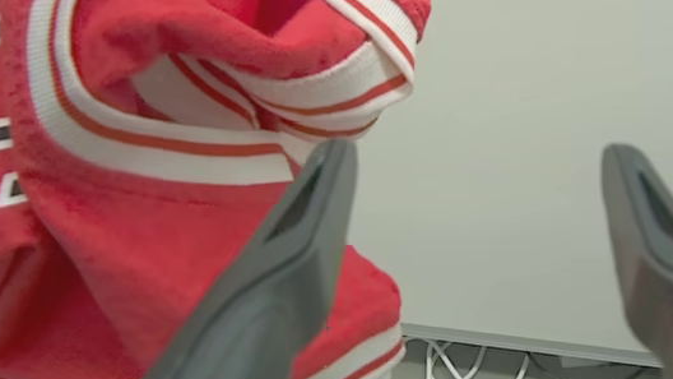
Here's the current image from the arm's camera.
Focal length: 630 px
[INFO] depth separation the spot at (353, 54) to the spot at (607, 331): 58 cm
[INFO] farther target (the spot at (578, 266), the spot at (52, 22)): the spot at (578, 266)
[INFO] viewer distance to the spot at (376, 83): 16 cm
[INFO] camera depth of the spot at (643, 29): 57 cm
